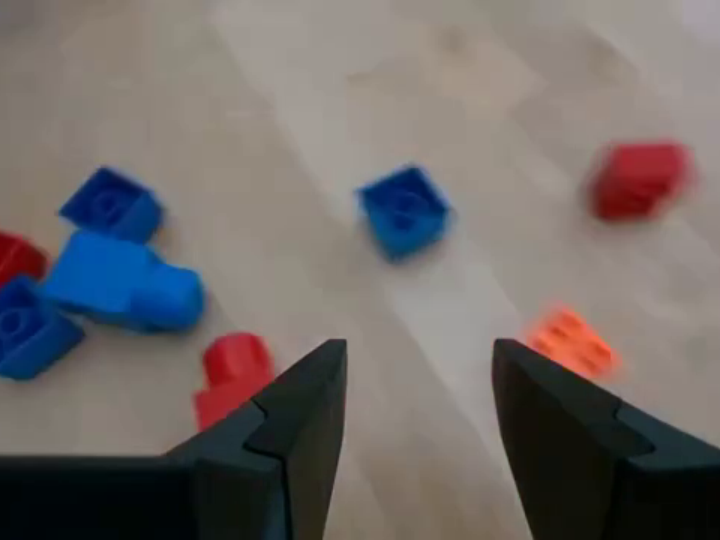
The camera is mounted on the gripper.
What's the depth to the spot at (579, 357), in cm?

about 18.6 centimeters

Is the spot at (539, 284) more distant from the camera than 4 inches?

yes

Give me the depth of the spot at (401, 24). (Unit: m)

about 0.295 meters

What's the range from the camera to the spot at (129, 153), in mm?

about 270 millimeters

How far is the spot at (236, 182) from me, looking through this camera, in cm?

about 25.7 centimeters

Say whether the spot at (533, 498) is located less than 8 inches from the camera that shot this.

yes

